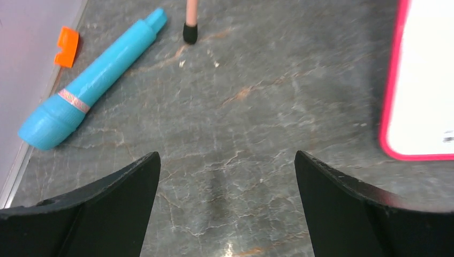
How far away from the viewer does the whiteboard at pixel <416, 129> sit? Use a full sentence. The camera is separated from the whiteboard at pixel <416, 129> by 8 inches.
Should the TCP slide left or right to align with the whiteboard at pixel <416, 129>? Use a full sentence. Relative to the gripper, the whiteboard at pixel <416, 129> is on the right.
